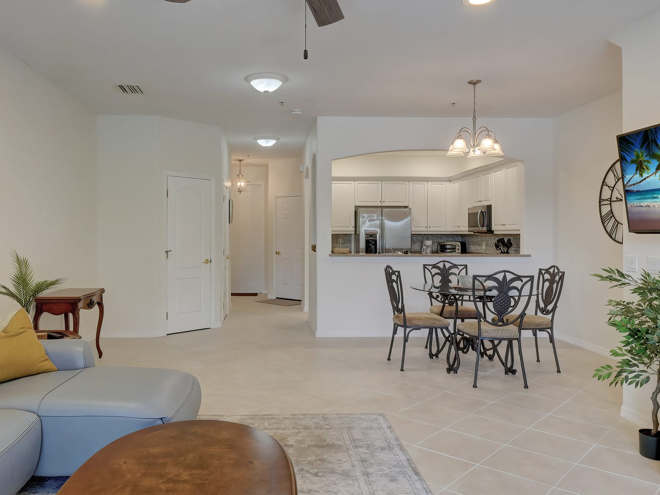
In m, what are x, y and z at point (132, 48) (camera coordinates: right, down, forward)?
(-1.56, -1.57, 3.67)

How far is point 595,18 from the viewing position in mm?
3432

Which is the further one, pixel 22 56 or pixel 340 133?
pixel 340 133

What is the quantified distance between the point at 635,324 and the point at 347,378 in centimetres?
226

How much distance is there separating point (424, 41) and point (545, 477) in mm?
2968

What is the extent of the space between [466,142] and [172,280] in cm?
402

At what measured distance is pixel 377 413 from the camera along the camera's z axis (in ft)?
11.9

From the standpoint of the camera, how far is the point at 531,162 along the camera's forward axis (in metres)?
6.35

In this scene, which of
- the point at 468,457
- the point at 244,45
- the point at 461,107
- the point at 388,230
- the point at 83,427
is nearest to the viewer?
the point at 83,427

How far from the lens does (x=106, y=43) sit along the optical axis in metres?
3.55

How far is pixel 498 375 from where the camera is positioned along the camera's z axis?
4.77 meters

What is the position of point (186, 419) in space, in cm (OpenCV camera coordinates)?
(-79, 93, 260)

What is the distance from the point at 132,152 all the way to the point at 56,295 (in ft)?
8.18

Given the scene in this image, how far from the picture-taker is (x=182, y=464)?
70.0 inches

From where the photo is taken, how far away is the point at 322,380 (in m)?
4.41

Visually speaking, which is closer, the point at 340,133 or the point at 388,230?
the point at 340,133

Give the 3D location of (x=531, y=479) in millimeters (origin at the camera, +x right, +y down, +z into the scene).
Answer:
(1064, 1243, 2788)

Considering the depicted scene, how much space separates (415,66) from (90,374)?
3486mm

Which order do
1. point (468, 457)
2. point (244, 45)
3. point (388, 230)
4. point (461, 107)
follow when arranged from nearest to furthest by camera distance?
point (468, 457)
point (244, 45)
point (461, 107)
point (388, 230)

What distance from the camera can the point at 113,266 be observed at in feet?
19.2

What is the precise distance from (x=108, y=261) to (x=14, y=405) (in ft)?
12.4

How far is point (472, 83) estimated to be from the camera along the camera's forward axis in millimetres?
4800

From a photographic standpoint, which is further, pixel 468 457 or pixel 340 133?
pixel 340 133
